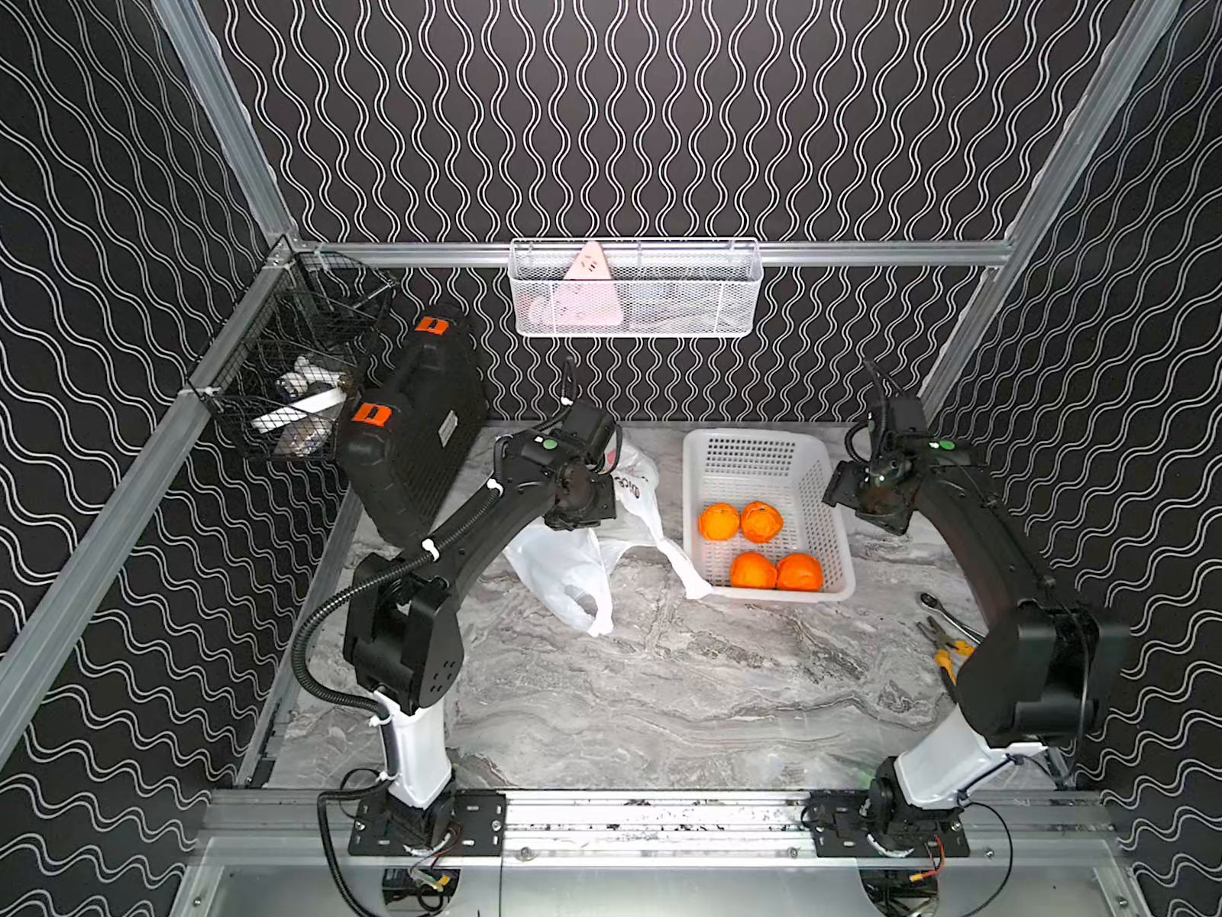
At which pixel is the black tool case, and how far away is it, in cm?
(405, 448), 89.8 cm
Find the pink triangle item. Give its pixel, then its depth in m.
(587, 296), 0.880 m
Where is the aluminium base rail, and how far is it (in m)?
(538, 827), 0.770 m
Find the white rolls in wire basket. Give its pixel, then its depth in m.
(312, 395), 0.764 m
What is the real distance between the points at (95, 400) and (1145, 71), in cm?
131.1
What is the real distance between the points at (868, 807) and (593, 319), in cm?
80.0
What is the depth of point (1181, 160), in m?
0.67
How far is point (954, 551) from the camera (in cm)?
55.8
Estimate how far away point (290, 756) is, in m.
0.82
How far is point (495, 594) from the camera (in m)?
0.98
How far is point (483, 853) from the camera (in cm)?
73.6
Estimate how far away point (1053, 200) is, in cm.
86.7
